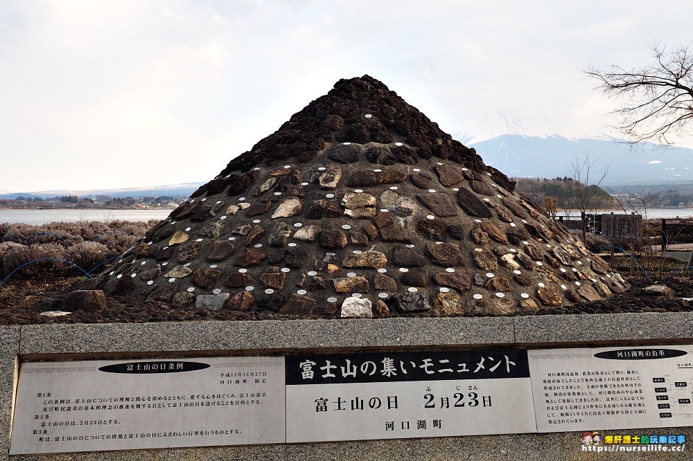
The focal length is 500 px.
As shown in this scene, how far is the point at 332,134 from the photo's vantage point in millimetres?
5188

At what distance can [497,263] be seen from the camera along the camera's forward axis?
406 centimetres

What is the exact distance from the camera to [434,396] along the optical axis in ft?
9.04

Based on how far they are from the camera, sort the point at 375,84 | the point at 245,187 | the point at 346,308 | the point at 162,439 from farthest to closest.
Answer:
1. the point at 375,84
2. the point at 245,187
3. the point at 346,308
4. the point at 162,439

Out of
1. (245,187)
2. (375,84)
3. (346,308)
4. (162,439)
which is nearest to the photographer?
(162,439)

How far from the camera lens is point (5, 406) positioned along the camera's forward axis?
2.66m

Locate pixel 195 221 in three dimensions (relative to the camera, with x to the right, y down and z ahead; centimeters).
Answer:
(-143, -8, 473)

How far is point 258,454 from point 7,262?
494cm

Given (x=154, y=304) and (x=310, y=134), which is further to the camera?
(x=310, y=134)

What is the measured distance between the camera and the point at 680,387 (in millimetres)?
2904

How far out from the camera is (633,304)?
3.90 meters

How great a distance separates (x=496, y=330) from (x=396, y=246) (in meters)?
1.31

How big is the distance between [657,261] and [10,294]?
972 centimetres

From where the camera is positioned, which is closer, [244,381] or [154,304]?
[244,381]

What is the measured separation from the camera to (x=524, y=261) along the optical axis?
417cm

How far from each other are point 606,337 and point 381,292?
148cm

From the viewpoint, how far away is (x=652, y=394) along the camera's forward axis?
113 inches

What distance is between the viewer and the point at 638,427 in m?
2.85

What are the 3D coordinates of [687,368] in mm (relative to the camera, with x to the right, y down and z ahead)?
(2014, 817, 2951)

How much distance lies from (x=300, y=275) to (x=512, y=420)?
179 cm

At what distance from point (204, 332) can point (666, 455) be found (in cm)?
275

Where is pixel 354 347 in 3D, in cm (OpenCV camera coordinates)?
(4, 66, 282)

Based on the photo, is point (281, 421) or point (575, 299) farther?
point (575, 299)
